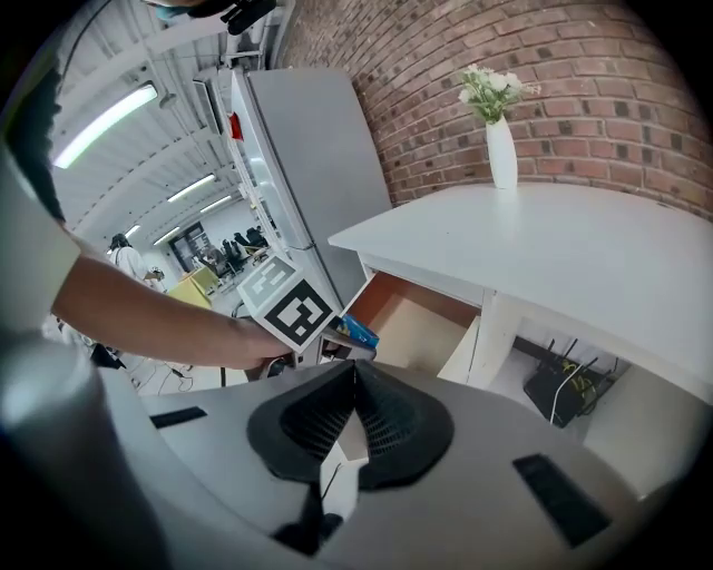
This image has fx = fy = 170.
Give me the depth of the box @ (357, 330).
Answer:
29.1 centimeters
camera-to-grey cabinet @ (301, 168) minus camera-to-point (338, 413)?
Answer:
51.7 centimeters
Say which is nearer to the lens: point (261, 328) or point (393, 330).
Answer:
point (261, 328)
depth from camera for point (449, 224)
Answer:
23.2 centimeters
Which of these two is further from the camera: point (340, 253), point (363, 315)?
Answer:
point (340, 253)
Give me the depth of point (253, 355).
Answer:
18.3 centimeters
